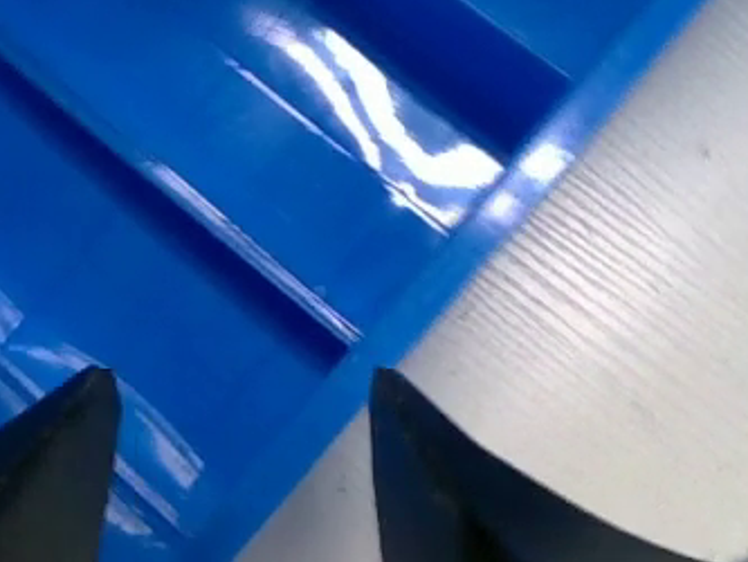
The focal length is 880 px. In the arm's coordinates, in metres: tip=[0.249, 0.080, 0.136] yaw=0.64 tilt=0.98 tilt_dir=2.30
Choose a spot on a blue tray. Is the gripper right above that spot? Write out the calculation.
Blue tray: at (160, 59)
Where the gripper would land: (307, 382)
Gap right in the picture ≈ -0.049 m
Gap up in the picture ≈ 0.102 m
Picture right, in the arm's axes = (cos(yaw), sin(yaw)) = (cos(0.64), sin(0.64)) = (0.802, 0.597)
Picture up, in the arm's axes = (-sin(yaw), cos(yaw)) = (-0.597, 0.802)
Move = gap right · picture right + gap up · picture up = -0.049 · (0.802, 0.597) + 0.102 · (-0.597, 0.802) = (-0.100, 0.053) m
New position = tip + move = (0.249, 0.080) + (-0.100, 0.053) = (0.149, 0.133) m
Length of the move = √((-0.100)² + 0.053²) = 0.113 m
Lined up (within 0.02 m)? 0.113 ≥ 0.02, so no
